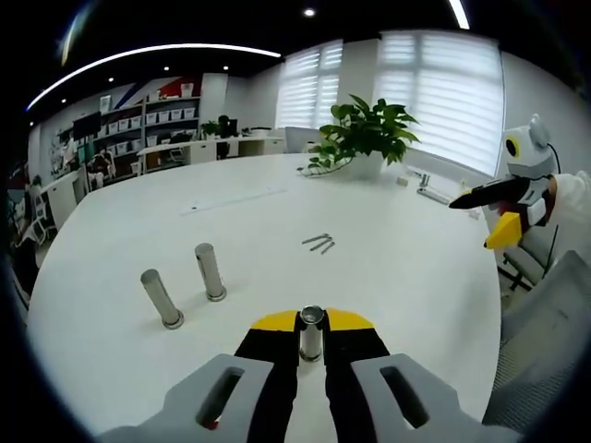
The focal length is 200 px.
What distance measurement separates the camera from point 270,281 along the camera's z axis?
0.231 m

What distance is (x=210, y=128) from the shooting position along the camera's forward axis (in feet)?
8.800

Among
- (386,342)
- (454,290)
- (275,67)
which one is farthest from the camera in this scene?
(275,67)

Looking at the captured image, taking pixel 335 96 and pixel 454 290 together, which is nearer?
pixel 454 290

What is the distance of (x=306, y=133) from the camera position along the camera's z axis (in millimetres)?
1621

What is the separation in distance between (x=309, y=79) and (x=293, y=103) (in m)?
0.635

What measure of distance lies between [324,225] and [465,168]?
7.095 feet

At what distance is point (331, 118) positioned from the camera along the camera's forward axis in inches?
111.41

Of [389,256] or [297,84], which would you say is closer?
[389,256]

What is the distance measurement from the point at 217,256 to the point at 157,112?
529.4 cm

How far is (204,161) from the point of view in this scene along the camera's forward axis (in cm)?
241.8

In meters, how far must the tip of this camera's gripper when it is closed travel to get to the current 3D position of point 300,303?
0.094

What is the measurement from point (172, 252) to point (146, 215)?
7.69 inches

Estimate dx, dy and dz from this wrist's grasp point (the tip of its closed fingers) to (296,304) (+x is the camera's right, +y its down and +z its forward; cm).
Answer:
(-1.5, 2.8, 8.7)

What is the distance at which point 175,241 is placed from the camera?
0.896 feet

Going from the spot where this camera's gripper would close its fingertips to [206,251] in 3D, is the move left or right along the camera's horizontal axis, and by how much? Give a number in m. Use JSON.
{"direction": "left", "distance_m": 0.099}

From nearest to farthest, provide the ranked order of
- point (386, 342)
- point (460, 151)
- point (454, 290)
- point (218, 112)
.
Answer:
1. point (386, 342)
2. point (454, 290)
3. point (460, 151)
4. point (218, 112)

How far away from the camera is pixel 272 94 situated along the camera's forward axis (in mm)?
3768

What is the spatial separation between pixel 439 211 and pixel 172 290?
2.335 feet

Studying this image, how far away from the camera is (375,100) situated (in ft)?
6.984

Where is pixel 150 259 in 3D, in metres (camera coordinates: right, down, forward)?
(-0.239, 0.053, 0.222)

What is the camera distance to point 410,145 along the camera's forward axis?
1.991 m

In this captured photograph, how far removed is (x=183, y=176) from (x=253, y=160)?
0.411 m

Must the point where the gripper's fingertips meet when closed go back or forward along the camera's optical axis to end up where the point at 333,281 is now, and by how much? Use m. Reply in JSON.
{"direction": "forward", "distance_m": 0.125}

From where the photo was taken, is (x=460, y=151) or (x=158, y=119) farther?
(x=158, y=119)

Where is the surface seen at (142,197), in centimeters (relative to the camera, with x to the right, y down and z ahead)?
(-49.7, -8.5, 42.8)

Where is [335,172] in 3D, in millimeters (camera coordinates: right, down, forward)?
(123, -233, 832)
